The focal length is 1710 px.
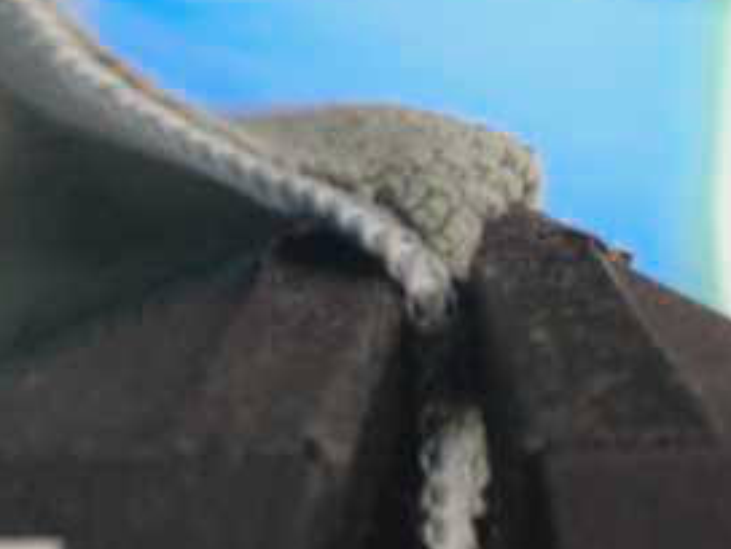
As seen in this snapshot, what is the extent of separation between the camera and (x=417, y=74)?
0.832 m

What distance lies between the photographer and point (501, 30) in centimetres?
86.9

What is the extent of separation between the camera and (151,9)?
792mm

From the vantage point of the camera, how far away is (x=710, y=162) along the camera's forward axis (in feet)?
2.870

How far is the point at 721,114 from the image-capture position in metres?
0.897

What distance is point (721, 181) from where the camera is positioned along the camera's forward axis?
2.854ft

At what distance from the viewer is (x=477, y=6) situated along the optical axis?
34.38 inches

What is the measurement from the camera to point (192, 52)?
0.786m

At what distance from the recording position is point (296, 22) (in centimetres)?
82.1
